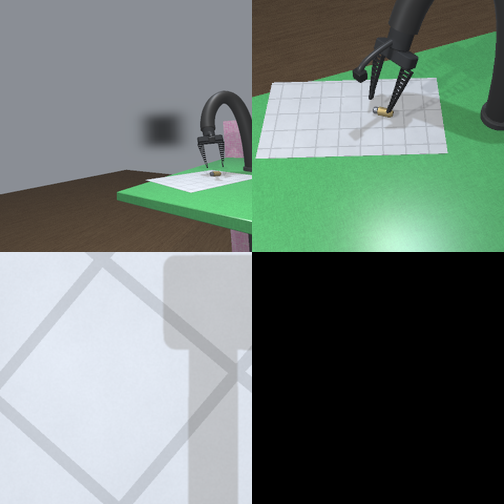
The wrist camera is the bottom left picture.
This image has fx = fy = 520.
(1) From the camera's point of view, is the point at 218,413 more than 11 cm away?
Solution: Yes.
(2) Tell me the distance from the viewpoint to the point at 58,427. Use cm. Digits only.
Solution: 16.7
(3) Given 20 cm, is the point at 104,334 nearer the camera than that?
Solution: Yes.
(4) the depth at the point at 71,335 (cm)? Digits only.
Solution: 16.9
